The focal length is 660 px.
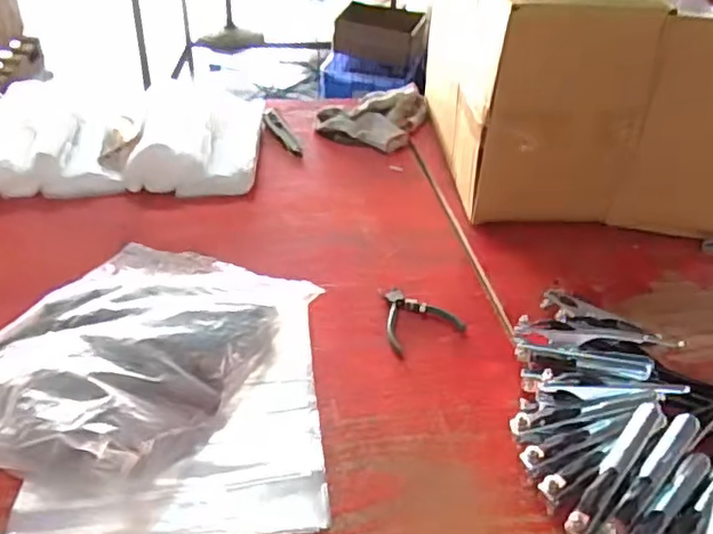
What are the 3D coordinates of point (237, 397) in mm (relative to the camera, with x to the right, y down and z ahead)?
(-126, 138, 693)

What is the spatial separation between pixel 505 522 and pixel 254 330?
1.013 feet

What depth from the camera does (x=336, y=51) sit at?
2782 mm

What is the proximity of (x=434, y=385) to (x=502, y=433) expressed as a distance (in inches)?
3.57

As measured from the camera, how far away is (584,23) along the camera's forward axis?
79.9 cm

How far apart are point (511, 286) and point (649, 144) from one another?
277mm

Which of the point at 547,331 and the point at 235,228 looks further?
the point at 235,228

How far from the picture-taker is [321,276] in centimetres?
83.7

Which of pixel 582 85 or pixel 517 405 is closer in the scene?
pixel 517 405

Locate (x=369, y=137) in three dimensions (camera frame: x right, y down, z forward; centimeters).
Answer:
(2.3, -22.3, 113.2)

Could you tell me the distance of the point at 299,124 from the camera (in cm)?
118.2

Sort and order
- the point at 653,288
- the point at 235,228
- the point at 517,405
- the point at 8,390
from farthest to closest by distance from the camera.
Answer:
the point at 235,228 > the point at 653,288 > the point at 517,405 > the point at 8,390

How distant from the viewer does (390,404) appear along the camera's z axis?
2.242ft

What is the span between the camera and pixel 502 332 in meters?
0.760

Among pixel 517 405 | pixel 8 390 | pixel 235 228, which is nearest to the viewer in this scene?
pixel 8 390

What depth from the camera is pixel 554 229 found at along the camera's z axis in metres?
0.936

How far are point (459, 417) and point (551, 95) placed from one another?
0.441m

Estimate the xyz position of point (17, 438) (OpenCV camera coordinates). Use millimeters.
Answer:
(-283, 144, 550)

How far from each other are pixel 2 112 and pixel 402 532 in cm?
89.6

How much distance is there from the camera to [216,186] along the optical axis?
38.57 inches

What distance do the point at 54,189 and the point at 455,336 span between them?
617 millimetres

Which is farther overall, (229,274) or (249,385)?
(229,274)

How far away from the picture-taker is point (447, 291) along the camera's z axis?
82.6cm
